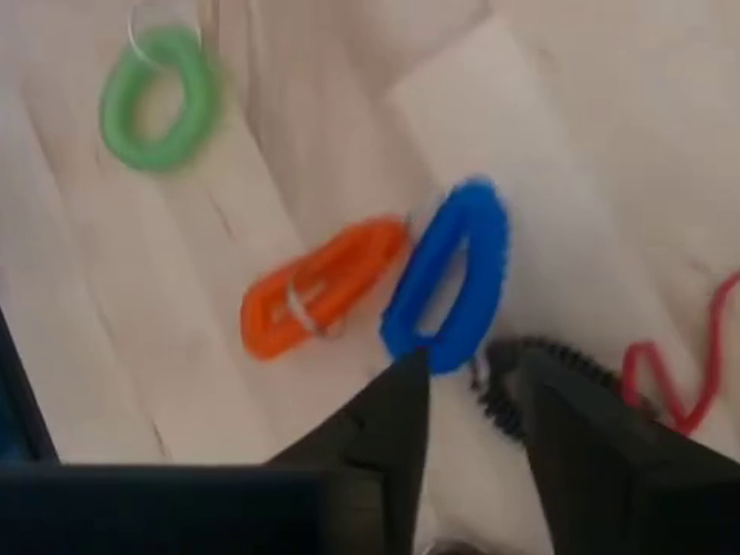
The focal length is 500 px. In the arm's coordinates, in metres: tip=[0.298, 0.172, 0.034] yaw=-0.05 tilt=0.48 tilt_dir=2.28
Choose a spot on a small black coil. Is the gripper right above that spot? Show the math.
Small black coil: at (501, 407)
Spot straight below the gripper: (520, 340)
Error right in the image ≈ -0.004 m
Error up in the image ≈ -0.020 m
Image right, in the arm's axes = (cos(yaw), sin(yaw)) = (cos(-0.05), sin(-0.05)) = (0.999, -0.050)
Image up, in the arm's axes = (-sin(yaw), cos(yaw)) = (0.050, 0.999)
Move = error right · image right + error up · image up = -0.004 · (0.999, -0.050) + (-0.020) · (0.050, 0.999) = (-0.005, -0.020) m
New position = tip + move = (0.298, 0.172) + (-0.005, -0.020) = (0.293, 0.152) m
Distance to move = √((-0.005)² + (-0.020)²) = 0.021 m
Lined up (within 0.02 m)? 0.021 ≥ 0.02, so no
